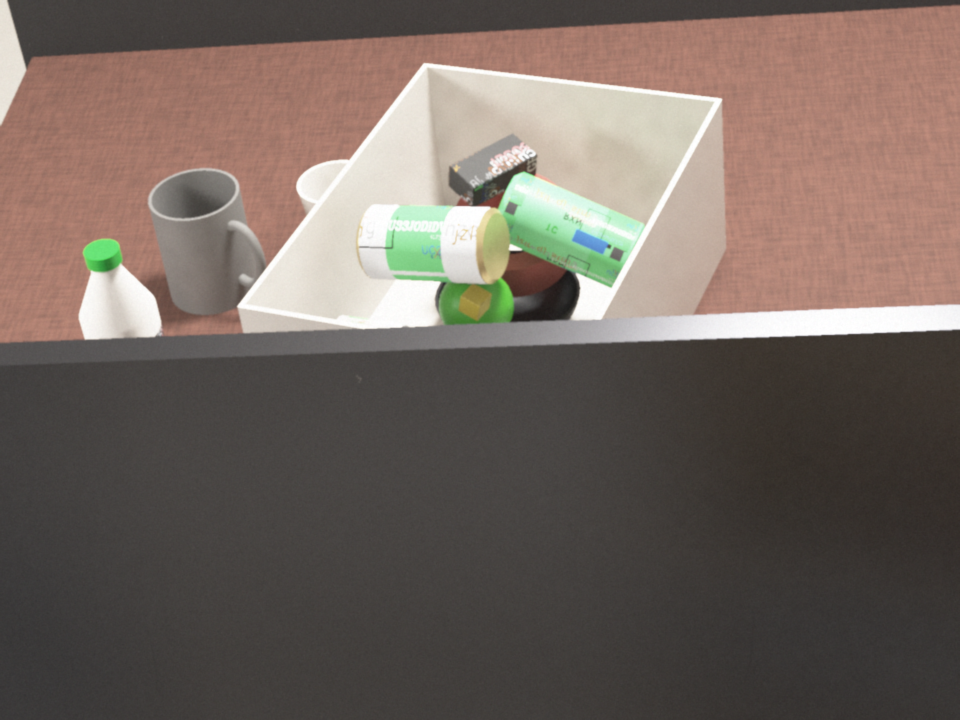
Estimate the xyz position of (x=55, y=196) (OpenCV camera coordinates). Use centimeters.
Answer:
(-45.5, -17.5, 215.2)

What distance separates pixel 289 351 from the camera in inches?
41.67

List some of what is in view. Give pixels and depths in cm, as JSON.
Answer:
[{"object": "block", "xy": [475, 302], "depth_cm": 173.7}, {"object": "can", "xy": [433, 243], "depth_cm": 172.5}]

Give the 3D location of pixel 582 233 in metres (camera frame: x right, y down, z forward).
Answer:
(0.091, -0.112, 1.780)

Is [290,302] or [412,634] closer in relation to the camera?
[412,634]

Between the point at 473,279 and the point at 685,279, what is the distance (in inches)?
8.67

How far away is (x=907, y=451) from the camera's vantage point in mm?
1071

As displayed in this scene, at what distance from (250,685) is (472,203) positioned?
0.72 meters

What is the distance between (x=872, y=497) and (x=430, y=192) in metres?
0.99

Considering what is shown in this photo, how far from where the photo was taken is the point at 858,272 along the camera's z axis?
1.91 m

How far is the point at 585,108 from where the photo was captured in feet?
6.27

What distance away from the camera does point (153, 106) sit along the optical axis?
227.9 centimetres

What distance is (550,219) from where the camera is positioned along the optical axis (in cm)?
178.2

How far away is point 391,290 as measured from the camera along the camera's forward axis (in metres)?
1.95

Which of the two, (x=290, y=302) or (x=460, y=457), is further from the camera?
(x=290, y=302)

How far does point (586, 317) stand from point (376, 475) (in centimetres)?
80.5

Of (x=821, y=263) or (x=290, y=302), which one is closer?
(x=290, y=302)

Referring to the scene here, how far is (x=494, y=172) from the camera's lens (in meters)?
1.85
